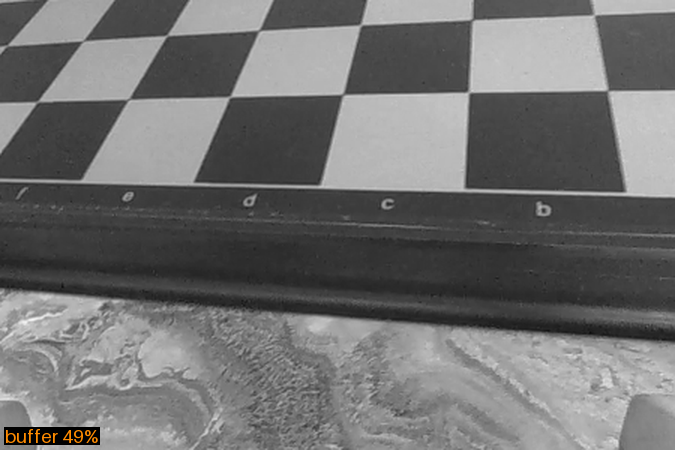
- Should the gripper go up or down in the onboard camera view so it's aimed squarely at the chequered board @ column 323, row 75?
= up
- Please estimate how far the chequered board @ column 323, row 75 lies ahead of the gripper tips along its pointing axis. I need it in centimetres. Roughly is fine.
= 13
